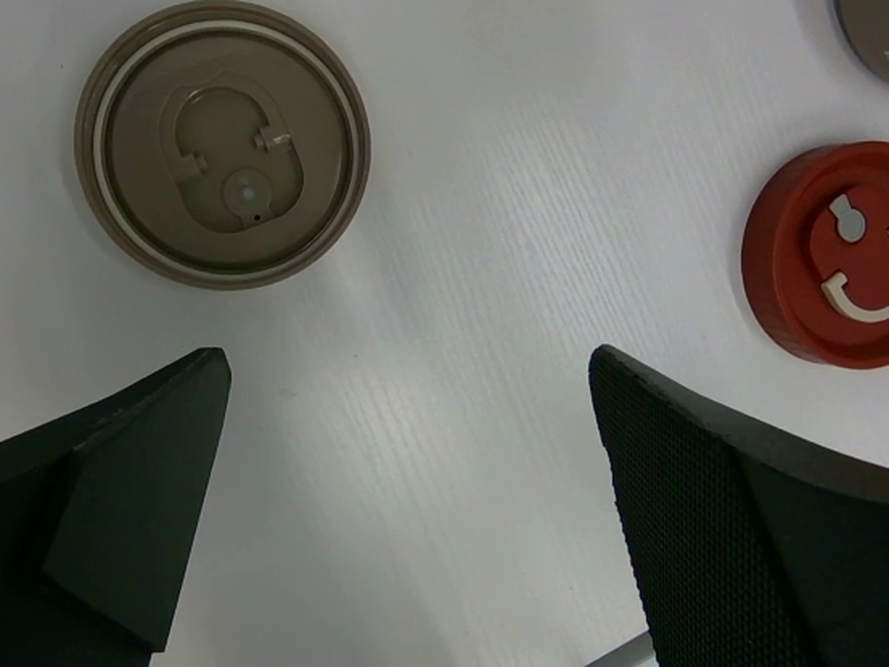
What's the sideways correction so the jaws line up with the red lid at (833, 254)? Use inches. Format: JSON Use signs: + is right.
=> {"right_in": 8.3}
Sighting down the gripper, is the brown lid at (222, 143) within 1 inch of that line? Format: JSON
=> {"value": false}
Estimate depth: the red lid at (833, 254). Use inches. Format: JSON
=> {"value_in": 12.0}
